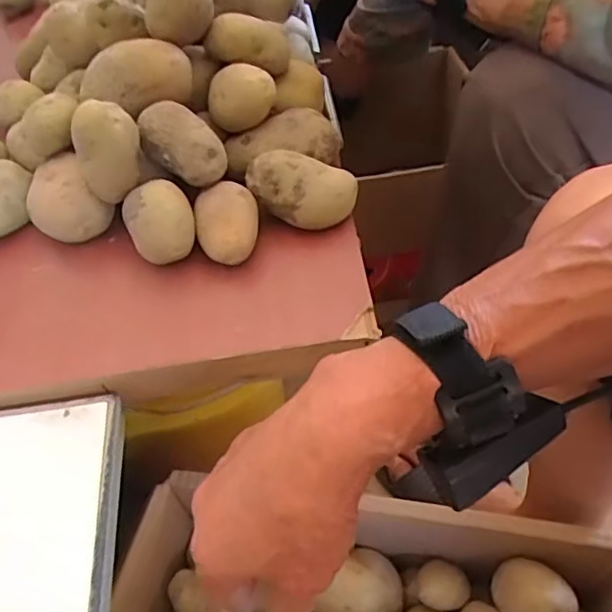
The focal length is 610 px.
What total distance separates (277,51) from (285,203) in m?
0.136

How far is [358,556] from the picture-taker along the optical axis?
0.541 meters

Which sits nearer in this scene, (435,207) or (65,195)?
(65,195)

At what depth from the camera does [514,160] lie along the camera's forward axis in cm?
50.6

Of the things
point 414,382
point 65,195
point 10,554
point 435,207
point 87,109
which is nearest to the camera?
point 414,382

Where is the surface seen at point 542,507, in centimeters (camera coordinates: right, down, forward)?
(19.6, 16.7, 50.2)

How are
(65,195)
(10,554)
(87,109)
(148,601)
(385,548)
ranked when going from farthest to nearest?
(385,548) > (148,601) > (65,195) > (87,109) > (10,554)

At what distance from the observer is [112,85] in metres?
0.457

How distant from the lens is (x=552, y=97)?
1.534 ft

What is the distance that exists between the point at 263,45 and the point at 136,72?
0.333 ft

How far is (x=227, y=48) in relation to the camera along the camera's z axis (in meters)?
0.472

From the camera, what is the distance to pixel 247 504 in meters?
0.272

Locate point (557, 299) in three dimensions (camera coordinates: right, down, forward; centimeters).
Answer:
(10.7, -0.3, 25.8)

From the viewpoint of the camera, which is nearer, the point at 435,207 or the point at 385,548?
the point at 385,548

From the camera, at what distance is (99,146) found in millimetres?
420

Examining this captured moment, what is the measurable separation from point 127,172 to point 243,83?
4.39 inches

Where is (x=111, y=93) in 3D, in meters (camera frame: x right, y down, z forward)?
(-0.148, -0.161, 0.460)

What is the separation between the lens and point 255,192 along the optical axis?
455mm

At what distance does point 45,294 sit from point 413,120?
1.959ft

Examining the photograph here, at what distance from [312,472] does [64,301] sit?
0.935ft

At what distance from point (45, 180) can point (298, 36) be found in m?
0.273

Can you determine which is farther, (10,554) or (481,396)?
(10,554)

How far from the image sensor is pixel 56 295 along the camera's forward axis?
0.462 m
